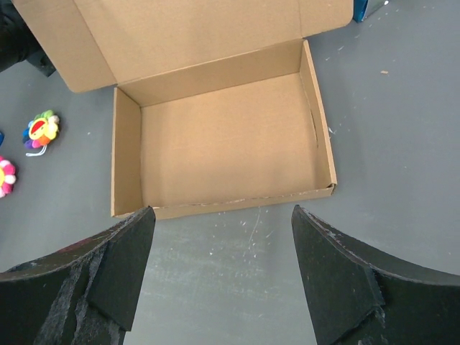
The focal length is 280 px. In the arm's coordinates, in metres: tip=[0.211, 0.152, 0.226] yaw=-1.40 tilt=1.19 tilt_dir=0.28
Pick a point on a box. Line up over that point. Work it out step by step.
Box: pixel (221, 126)
Spot straight below the gripper: (269, 241)
Gap right in the image ≈ -0.061 m
Gap up in the image ≈ 0.161 m
Image right, in the arm's axes = (cos(yaw), sin(yaw)) = (cos(-1.40), sin(-1.40)) = (0.170, -0.985)
Image up, in the arm's axes = (-sin(yaw), cos(yaw)) = (0.985, 0.170)
Move = gap right × image right + gap up × image up = -0.061 × (0.170, -0.985) + 0.161 × (0.985, 0.170) = (0.148, 0.087) m
Target = tip + move = (0.211, 0.152) + (0.148, 0.087) = (0.359, 0.239) m
Length of the move = √(0.148² + 0.087²) = 0.172 m
Lined up before the move (within 0.02 m)? 0.172 ≥ 0.02, so no
